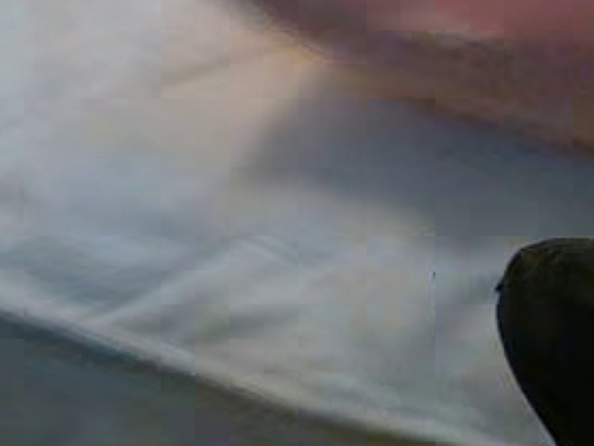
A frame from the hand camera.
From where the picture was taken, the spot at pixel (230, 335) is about 35 cm away.
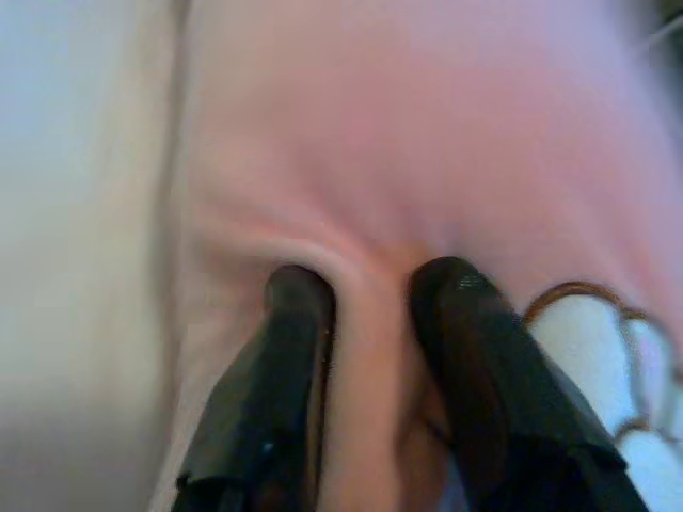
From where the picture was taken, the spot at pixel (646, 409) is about 10 cm away.
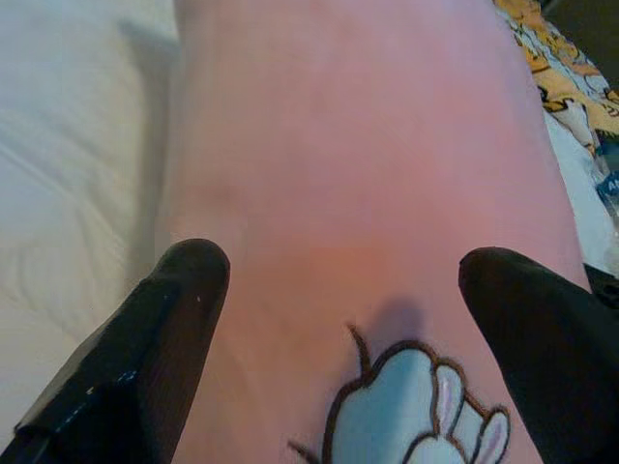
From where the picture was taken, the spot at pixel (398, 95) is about 16 cm away.
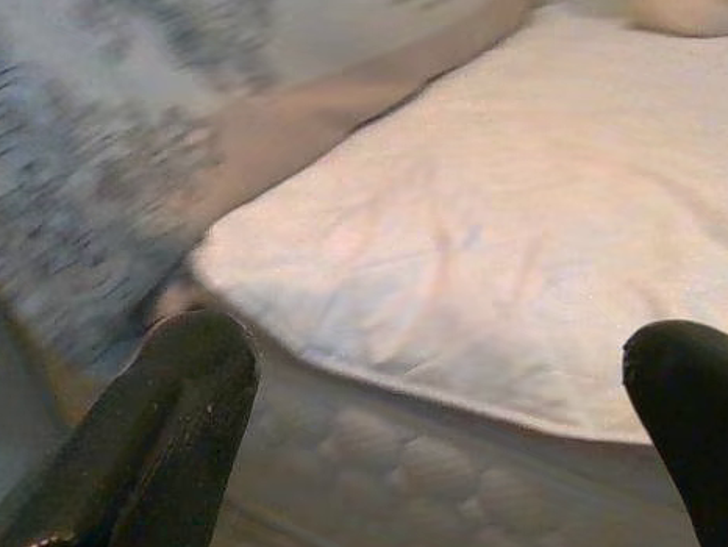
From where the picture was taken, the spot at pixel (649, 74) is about 98 cm away.
